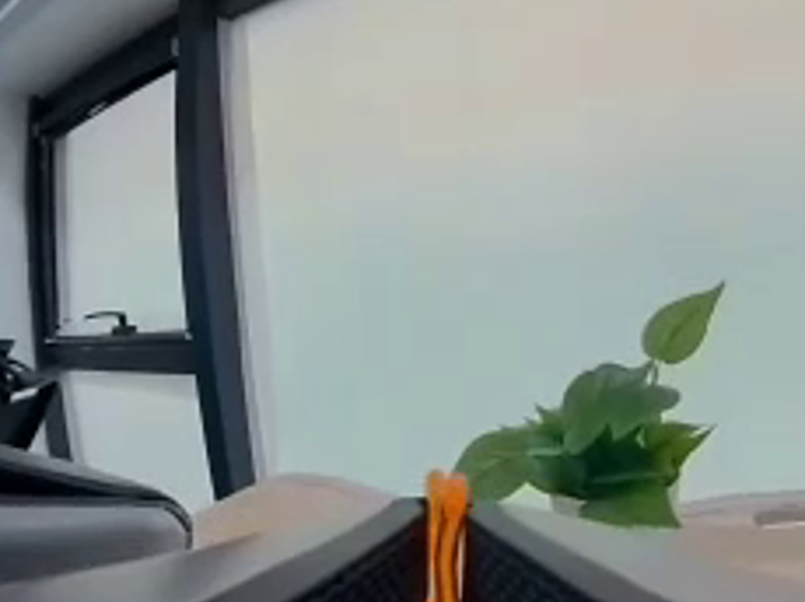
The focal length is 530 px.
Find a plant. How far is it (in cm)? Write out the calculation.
Position in the image: (610, 453)
Endpoints: (585, 371), (671, 494)
Size in pixels = sqrt((671 - 585)^2 + (494 - 371)^2) = 150 px
Physical size ≈ 10.4 cm
Distance = focal length * physical size / size in pixels = 530 * 10.4 / 150 = 36.7 cm
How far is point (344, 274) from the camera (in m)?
1.07
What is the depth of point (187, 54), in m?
1.16
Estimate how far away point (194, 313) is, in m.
1.12
